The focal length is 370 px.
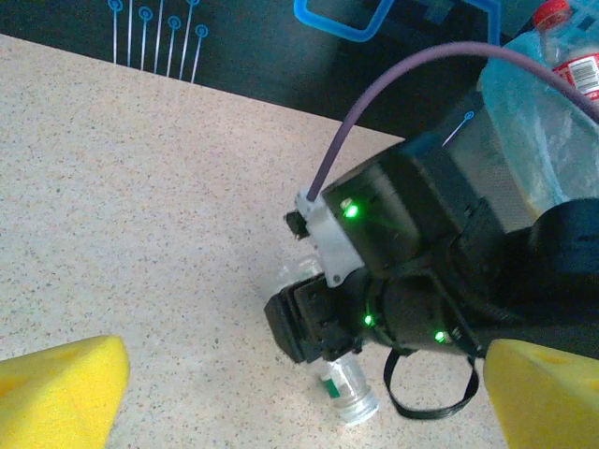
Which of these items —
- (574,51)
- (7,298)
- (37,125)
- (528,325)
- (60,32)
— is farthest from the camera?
(60,32)

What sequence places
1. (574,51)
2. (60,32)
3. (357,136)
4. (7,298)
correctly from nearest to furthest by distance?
(7,298), (574,51), (60,32), (357,136)

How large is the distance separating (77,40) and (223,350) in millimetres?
465

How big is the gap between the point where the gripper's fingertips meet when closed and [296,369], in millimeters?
304

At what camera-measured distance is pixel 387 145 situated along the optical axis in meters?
0.680

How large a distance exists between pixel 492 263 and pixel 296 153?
1.371 ft

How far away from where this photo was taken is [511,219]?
345mm

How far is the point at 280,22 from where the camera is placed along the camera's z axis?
512 millimetres

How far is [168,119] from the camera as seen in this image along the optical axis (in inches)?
19.88

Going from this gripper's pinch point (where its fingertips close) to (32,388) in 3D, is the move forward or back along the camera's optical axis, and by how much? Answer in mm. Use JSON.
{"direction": "back", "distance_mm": 29}

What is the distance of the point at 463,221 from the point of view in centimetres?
17.8

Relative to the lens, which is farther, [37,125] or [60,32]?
[60,32]

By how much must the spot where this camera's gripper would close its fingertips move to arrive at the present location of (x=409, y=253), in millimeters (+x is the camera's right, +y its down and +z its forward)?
(55, -19, 95)

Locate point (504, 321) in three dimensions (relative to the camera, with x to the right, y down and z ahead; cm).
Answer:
(9.0, 4.3, 16.0)

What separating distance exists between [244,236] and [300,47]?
12.04 inches

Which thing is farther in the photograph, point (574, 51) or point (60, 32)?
point (60, 32)

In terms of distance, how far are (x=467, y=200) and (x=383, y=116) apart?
521 mm

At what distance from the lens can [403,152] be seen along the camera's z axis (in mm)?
174

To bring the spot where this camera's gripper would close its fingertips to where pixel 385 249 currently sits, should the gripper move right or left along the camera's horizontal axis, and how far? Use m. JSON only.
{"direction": "right", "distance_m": 0.044}

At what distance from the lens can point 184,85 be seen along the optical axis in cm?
55.9

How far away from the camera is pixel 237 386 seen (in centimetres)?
34.3

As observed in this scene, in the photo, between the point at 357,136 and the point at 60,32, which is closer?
the point at 60,32

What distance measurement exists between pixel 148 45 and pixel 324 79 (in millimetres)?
269

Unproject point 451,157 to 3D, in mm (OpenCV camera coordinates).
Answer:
(80, -35, 191)

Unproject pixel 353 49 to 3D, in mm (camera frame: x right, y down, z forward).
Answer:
(83, -269, 557)

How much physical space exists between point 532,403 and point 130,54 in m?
0.604

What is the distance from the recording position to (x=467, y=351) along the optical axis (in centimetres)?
18.5
